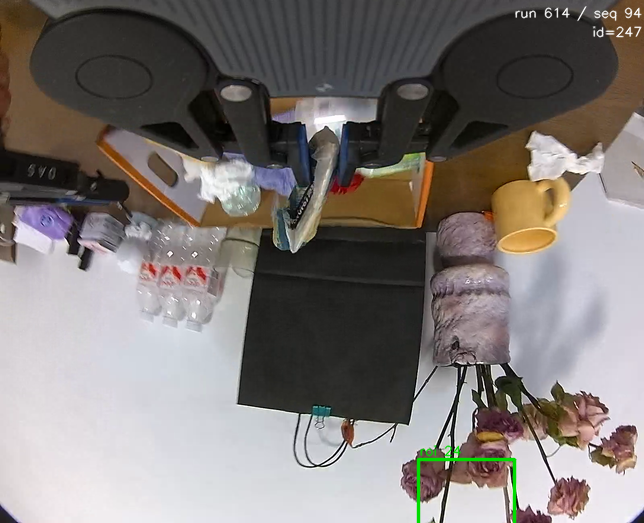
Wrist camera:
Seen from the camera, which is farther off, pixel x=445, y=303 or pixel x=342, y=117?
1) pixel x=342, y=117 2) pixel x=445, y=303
2)
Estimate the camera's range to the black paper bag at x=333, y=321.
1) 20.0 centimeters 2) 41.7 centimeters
2)
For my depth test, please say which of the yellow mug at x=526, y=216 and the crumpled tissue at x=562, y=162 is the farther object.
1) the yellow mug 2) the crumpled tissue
1)
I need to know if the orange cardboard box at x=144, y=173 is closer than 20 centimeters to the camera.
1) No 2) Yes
1)
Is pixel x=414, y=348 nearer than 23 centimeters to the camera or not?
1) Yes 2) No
2)
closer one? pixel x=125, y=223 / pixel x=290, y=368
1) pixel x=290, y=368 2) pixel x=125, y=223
1)
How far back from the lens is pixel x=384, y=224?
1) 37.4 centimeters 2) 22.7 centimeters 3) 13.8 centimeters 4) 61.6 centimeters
1)
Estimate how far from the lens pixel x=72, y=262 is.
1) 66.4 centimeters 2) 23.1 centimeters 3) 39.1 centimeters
1)
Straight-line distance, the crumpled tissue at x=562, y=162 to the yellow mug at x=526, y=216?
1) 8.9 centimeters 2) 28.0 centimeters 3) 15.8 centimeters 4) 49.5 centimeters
1)
